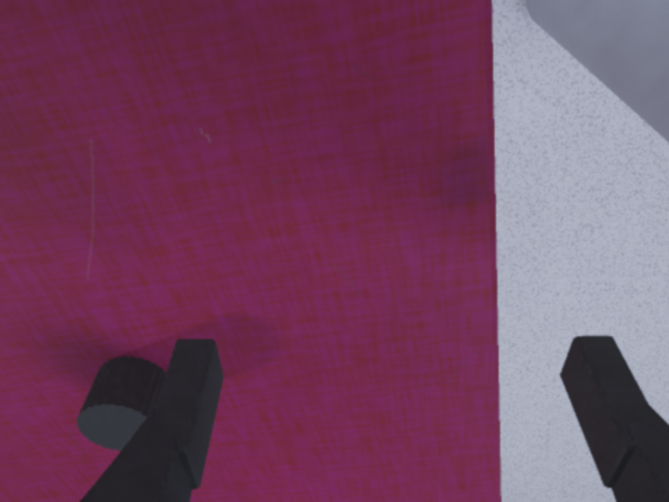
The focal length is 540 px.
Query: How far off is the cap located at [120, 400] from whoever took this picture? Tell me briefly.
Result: Somewhere near 5.9 in.
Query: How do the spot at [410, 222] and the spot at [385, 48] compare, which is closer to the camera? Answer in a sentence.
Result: The closer one is the spot at [385, 48].
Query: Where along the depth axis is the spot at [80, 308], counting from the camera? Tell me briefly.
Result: Estimated at 5.9 in.
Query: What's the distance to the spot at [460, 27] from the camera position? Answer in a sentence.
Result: I'd estimate 4.1 in.
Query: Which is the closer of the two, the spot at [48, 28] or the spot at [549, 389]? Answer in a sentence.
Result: The closer one is the spot at [48, 28].
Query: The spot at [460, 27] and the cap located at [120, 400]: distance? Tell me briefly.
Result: About 5.0 in.
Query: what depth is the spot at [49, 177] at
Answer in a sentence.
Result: Its depth is about 5.0 in.
